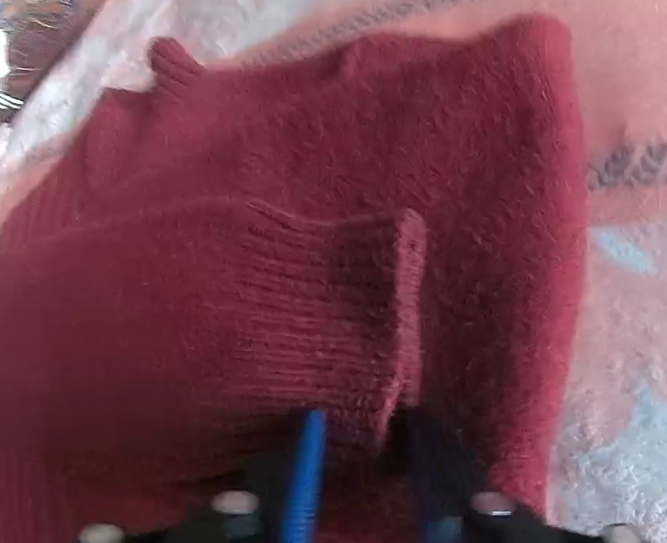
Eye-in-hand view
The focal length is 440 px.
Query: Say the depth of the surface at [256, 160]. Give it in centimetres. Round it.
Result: 17 cm.
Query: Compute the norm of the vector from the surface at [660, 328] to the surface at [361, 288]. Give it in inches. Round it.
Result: 4 in.
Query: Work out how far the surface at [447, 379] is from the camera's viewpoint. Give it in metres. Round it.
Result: 0.12 m.
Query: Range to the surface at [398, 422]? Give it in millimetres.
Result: 120 mm.
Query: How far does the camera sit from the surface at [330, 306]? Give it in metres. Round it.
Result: 0.13 m.
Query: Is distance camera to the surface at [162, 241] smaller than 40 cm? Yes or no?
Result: Yes.
